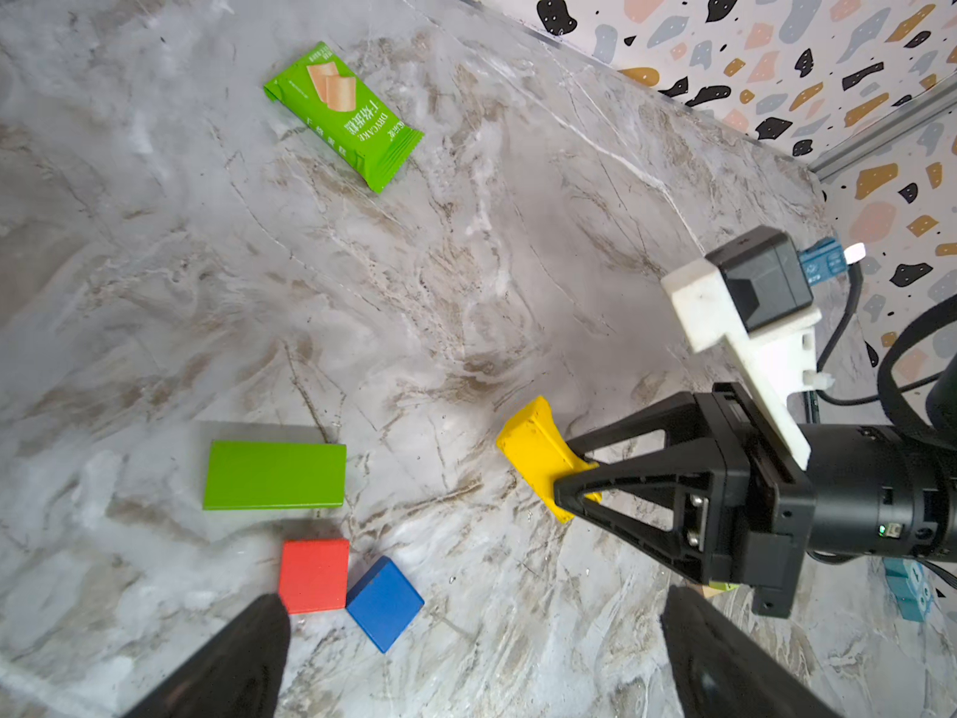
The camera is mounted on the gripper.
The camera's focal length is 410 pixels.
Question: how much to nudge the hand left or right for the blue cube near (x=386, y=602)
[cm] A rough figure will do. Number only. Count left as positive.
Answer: 4

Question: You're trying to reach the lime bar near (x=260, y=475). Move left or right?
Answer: left

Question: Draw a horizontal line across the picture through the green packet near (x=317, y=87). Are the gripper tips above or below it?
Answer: Below

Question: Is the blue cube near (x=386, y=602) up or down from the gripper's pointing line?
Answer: down

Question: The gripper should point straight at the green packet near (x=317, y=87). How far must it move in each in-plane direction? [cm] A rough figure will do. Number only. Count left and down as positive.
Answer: 9, -13

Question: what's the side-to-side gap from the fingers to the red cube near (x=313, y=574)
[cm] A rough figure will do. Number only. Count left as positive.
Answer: 8

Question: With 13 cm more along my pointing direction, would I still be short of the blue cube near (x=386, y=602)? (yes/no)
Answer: No

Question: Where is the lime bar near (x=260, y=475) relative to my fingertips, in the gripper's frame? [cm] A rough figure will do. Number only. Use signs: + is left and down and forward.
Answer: 10, 3, 9

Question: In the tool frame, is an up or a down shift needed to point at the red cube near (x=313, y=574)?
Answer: down

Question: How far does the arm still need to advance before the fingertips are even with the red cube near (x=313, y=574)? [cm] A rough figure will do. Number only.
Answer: 8

